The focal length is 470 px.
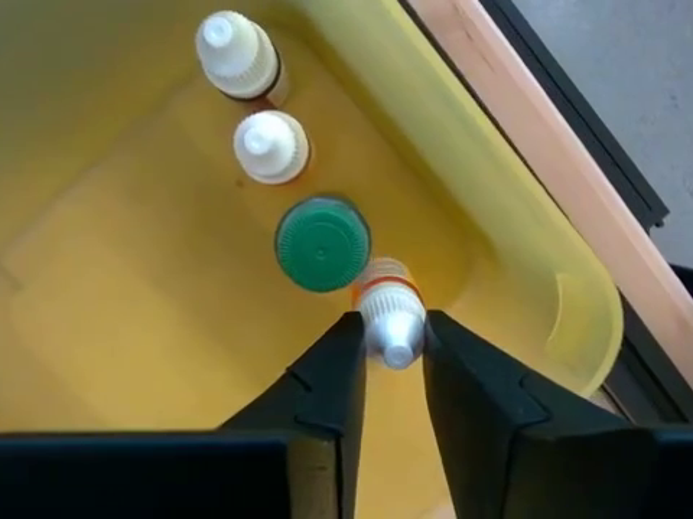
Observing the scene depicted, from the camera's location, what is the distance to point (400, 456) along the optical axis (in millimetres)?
164

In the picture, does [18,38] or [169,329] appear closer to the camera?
[18,38]

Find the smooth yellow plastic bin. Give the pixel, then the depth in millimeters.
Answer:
(534, 273), 116 millimeters

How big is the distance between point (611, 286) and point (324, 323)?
93 millimetres

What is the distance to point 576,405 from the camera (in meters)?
0.063

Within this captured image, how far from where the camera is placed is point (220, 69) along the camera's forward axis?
0.104 m

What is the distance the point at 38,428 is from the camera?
163mm

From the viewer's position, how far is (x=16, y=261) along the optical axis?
6.01 inches

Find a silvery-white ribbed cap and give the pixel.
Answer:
[390, 320]

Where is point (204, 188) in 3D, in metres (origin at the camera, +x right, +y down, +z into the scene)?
(-0.045, -0.023, 0.150)

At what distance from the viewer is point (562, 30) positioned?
92.9 centimetres

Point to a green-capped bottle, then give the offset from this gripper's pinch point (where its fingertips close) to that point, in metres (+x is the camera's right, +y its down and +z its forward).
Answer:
(322, 242), offset (-0.018, -0.021, -0.020)

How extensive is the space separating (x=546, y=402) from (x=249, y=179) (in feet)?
0.372

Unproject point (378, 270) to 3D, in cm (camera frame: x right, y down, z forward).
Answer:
(0.9, 0.3, 13.1)

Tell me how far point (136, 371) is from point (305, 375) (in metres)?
0.109

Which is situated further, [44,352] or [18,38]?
[44,352]

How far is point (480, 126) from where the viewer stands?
82 mm

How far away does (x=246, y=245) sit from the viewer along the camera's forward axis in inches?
6.04

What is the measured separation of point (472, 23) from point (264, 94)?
66 mm

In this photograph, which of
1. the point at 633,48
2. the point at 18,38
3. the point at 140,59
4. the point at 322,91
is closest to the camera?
the point at 18,38
